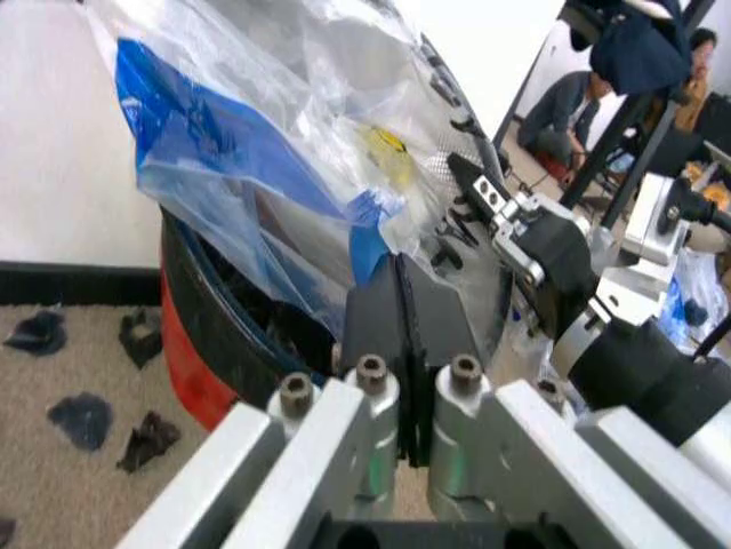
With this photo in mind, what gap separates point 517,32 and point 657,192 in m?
0.477

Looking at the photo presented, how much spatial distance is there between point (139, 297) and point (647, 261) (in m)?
0.581

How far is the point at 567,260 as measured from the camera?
0.222 meters

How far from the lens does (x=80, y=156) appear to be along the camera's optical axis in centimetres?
40.9

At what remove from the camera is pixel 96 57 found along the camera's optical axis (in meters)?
0.369

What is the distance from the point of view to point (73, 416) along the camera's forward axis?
419 millimetres

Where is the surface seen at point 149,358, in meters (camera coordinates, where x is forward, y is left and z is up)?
(0.501, 0.289, -0.081)

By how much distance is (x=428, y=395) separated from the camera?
0.318 ft

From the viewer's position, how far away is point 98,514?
15.05 inches

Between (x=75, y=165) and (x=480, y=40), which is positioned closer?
(x=75, y=165)

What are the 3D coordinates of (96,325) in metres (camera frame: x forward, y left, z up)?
(0.491, 0.355, -0.046)

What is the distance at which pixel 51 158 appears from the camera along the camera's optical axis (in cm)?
39.7

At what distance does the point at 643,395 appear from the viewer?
0.652 feet

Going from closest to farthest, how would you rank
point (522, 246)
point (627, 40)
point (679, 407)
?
1. point (679, 407)
2. point (522, 246)
3. point (627, 40)

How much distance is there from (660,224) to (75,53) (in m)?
0.496

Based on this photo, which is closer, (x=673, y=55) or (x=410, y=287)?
(x=410, y=287)

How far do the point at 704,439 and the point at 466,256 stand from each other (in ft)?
0.467

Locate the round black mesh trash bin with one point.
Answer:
[230, 331]
